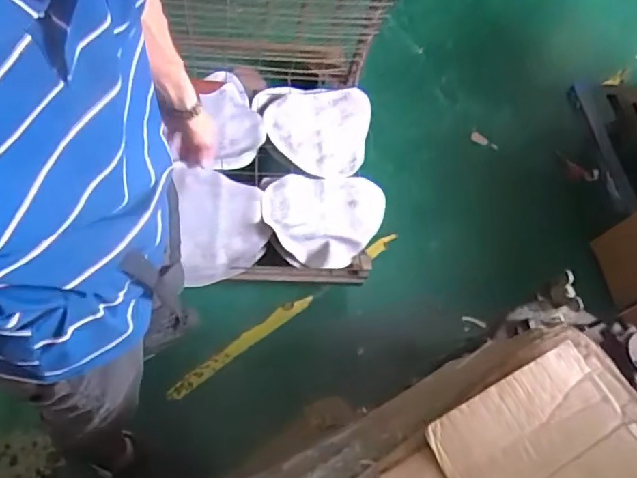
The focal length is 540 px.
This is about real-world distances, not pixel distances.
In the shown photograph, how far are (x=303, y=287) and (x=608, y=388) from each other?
896mm

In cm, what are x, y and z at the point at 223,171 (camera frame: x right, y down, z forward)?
(-27.3, -19.3, 152.2)

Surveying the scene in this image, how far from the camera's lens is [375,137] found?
1.929 m

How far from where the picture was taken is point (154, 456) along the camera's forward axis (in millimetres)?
1297

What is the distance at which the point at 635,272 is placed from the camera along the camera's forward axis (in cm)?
159.9

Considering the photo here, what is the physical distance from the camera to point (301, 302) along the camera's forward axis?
1525 millimetres

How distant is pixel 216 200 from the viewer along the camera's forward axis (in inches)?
57.81

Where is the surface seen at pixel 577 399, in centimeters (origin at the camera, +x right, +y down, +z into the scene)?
(33.6, 20.9, 72.8)

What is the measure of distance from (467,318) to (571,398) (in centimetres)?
88.2

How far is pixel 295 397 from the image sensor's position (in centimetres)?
147.1

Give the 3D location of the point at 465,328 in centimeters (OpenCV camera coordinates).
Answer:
(42.2, 25.8, 158.1)

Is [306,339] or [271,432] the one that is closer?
[271,432]

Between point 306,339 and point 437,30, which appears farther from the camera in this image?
point 437,30

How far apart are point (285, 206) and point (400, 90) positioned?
0.840 m

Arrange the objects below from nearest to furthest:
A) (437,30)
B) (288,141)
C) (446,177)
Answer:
(288,141) → (446,177) → (437,30)

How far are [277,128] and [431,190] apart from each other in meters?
0.594

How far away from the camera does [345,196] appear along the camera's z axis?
1543 mm

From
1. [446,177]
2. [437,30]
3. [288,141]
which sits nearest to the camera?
[288,141]

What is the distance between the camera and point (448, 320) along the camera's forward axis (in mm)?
1603

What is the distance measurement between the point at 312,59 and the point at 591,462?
4.522 ft

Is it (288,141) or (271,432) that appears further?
(288,141)

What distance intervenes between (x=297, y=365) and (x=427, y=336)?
1.242 ft

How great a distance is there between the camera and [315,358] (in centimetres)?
152.7
